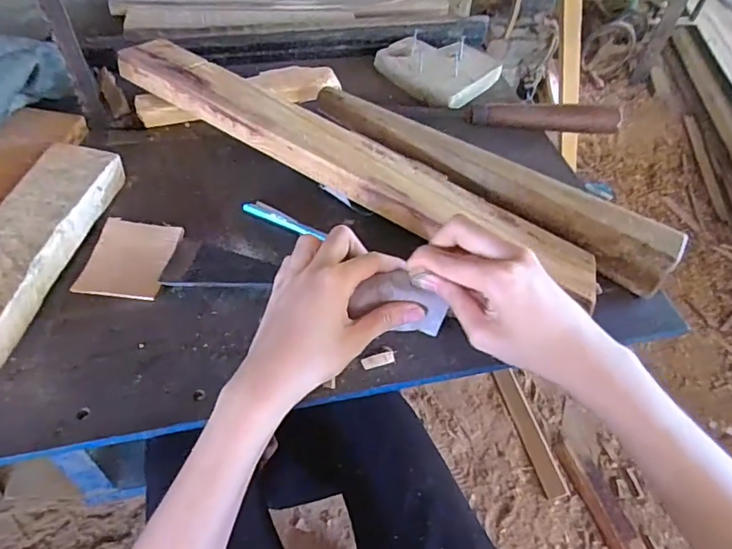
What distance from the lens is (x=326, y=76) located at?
1.878ft

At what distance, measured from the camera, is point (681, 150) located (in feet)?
6.068

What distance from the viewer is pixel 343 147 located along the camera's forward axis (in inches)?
17.93

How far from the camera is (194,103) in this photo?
0.477 metres

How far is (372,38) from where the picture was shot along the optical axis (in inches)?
24.71

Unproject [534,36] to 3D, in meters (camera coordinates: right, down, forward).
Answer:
(0.477, -0.673, 1.479)

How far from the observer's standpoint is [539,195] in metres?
0.444

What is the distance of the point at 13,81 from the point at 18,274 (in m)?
0.205

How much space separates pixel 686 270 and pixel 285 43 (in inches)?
56.95

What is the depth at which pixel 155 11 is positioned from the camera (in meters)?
0.641

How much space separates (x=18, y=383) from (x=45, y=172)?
0.174 meters

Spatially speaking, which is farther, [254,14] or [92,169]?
[254,14]

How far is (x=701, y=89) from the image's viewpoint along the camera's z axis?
1964 mm

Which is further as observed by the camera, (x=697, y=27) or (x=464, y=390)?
(x=697, y=27)

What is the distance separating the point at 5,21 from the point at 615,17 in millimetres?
1992

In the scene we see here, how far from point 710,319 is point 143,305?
5.037 feet

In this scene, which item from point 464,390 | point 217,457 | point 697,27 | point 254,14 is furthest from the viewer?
point 697,27

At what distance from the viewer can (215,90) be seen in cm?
47.9

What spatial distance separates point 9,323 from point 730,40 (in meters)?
2.508

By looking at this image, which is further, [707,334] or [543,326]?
[707,334]

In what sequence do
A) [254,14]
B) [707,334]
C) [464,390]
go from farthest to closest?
1. [707,334]
2. [464,390]
3. [254,14]

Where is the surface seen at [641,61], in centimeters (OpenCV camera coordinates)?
(105.8, -81.8, 200.5)

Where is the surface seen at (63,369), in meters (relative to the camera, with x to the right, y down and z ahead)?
(-0.201, 0.063, 0.348)
